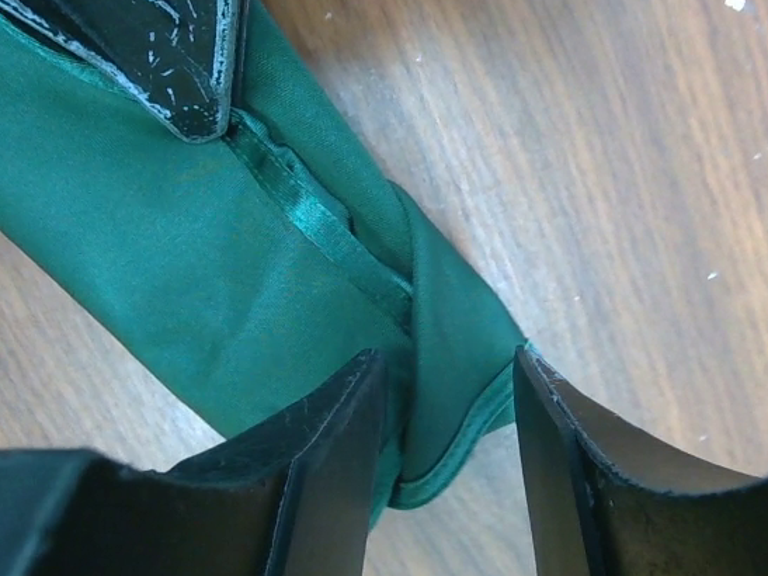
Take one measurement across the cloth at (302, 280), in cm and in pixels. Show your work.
True span ≈ 15.0 cm
Opposite edges: (63, 54), (474, 442)
Span in the image = √((474 − 63)² + (442 − 54)²) = 565 px
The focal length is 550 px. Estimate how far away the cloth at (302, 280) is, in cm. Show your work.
Depth = focal length × true span ÷ span in the image = 550 × 15.0 ÷ 565 = 14.6 cm
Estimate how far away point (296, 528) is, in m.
0.068
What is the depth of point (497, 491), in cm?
18.9
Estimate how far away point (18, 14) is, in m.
0.108
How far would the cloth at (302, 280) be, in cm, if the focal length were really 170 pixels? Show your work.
Depth = focal length × true span ÷ span in the image = 170 × 15.0 ÷ 565 = 4.5 cm
